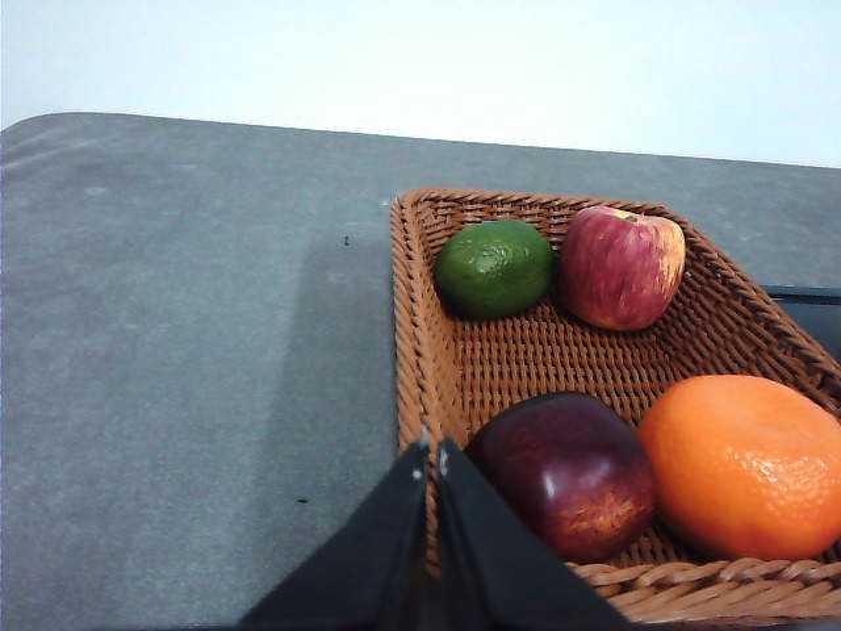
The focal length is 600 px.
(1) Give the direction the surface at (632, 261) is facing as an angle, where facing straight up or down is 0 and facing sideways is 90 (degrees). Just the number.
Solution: 65
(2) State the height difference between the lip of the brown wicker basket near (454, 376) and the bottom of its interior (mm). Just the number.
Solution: 55
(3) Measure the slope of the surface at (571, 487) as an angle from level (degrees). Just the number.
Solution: 36
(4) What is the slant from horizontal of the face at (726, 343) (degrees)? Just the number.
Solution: 63
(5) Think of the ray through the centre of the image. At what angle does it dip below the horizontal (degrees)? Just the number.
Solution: 33
